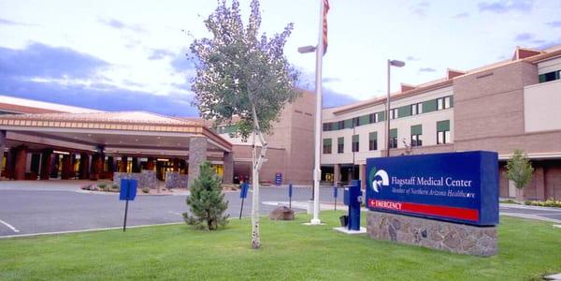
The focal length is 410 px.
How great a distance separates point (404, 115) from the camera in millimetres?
56375

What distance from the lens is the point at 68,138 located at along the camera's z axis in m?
47.5

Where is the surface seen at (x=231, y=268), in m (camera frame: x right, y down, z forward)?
(-0.86, 2.25, 7.27)

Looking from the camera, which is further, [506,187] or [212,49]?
[506,187]

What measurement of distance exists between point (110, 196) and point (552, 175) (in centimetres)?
3763

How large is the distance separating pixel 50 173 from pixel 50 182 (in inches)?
535

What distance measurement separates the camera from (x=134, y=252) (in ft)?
28.9

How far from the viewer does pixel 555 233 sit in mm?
13211

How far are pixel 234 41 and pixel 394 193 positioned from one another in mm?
5742

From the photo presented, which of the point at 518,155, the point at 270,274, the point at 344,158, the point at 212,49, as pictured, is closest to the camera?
the point at 270,274

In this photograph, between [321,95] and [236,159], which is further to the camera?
[236,159]

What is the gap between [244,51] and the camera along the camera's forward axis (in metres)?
9.99

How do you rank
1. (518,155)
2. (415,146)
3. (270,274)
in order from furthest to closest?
1. (415,146)
2. (518,155)
3. (270,274)

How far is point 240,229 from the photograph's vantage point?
13320 mm

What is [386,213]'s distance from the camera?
11211 millimetres

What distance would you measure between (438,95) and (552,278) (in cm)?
4696

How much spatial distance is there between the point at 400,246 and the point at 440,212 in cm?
128

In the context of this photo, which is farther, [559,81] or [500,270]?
[559,81]

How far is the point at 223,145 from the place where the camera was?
5144cm

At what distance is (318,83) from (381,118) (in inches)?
1862

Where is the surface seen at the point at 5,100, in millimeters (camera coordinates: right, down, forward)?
(-39383, -5683, 59094)

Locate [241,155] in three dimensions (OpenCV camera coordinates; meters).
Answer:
(-6.46, 2.57, 68.75)

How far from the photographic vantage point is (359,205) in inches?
502
